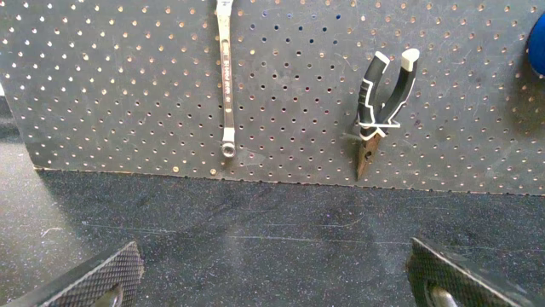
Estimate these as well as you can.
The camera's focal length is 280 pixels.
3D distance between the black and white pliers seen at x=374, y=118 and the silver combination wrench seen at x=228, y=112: 6.6 inches
